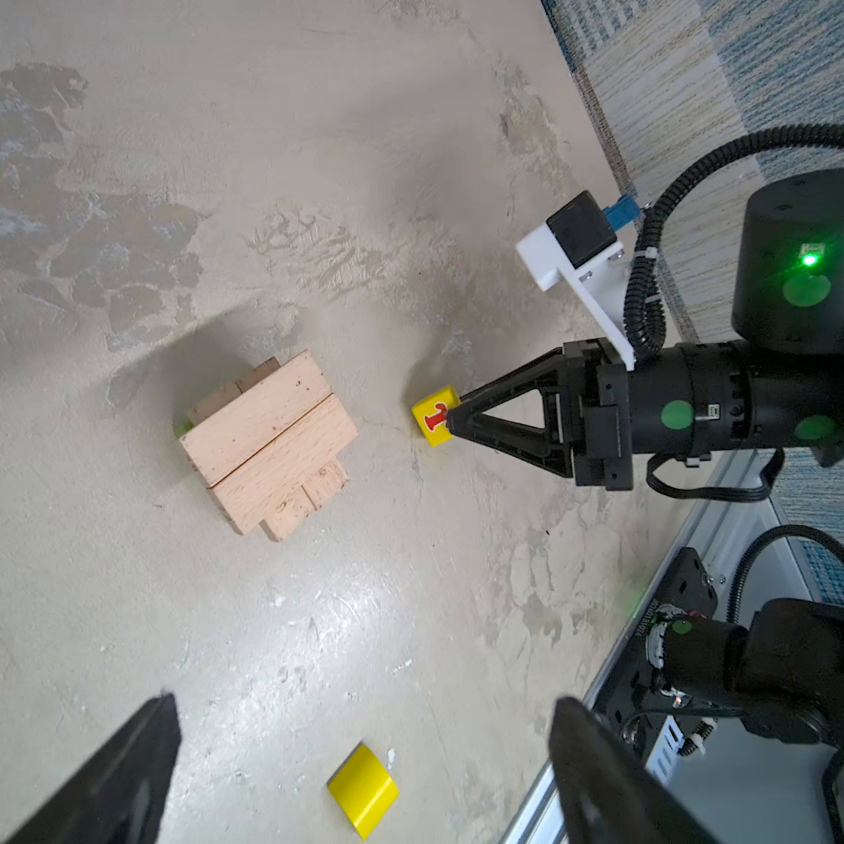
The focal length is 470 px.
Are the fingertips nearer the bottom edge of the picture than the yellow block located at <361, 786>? no
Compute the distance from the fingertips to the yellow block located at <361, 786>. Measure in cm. 23.3 centimeters
